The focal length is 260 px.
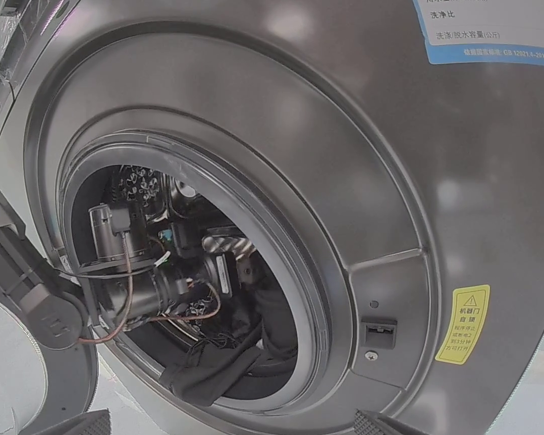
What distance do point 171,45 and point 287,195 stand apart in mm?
103

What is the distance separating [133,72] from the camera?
0.14 m

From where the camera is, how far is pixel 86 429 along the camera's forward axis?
5.3cm

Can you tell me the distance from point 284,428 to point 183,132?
30.1 cm

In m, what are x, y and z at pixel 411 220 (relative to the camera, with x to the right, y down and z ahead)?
(0.064, -0.001, 0.118)

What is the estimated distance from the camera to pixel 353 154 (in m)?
0.12

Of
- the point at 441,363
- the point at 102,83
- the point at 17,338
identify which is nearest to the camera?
the point at 441,363

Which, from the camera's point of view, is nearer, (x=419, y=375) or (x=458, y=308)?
(x=458, y=308)

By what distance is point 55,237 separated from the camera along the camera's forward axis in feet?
0.92

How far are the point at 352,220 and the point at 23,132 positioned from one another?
0.32 m

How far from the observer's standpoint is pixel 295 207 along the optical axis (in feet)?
0.48

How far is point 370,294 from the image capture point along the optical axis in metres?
0.14

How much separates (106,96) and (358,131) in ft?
0.54

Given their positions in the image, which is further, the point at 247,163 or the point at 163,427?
the point at 163,427

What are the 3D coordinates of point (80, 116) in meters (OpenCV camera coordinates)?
(-0.149, -0.091, 0.178)

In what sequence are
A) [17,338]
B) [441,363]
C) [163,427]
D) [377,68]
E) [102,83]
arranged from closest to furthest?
[377,68] → [441,363] → [102,83] → [17,338] → [163,427]

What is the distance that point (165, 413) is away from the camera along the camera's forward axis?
378mm

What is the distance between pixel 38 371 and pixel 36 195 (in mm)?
265

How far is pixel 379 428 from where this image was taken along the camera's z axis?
0.07m

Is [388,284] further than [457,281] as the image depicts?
Yes

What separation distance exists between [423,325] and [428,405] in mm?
76

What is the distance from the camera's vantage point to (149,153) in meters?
0.16

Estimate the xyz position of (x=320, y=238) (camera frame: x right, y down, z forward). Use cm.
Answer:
(2.7, 1.1, 14.7)
